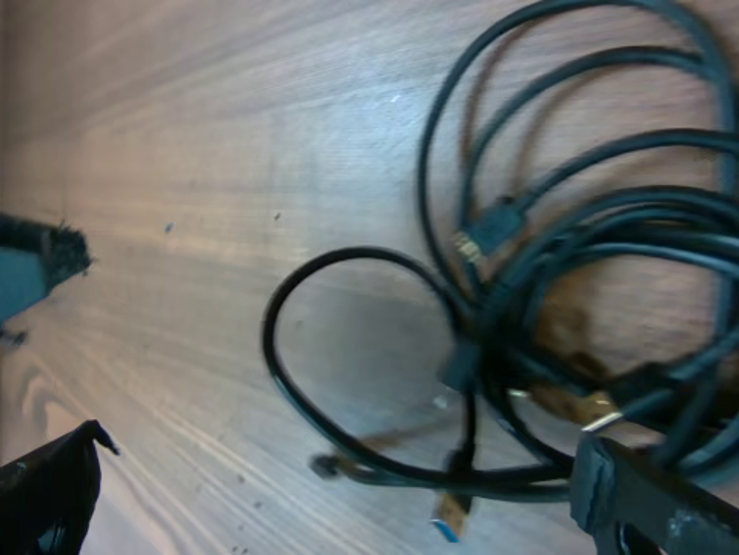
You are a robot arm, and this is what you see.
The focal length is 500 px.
* **the point at [224, 30] z-depth (centimeters):** 34.7
* **real distance the point at [408, 30] to the point at [405, 392] (centimeters):** 18.2
* **the point at [461, 225]/the point at [605, 88] closer to camera:** point at [605, 88]
* **the point at [405, 392] depth beyond the point at [22, 507] (centimeters):** 18.7
* **farther item, the point at [408, 30] vs the point at [157, 304]:** point at [157, 304]
* **the point at [224, 30] ↔ the point at [157, 304] distance (centimeters):** 22.4
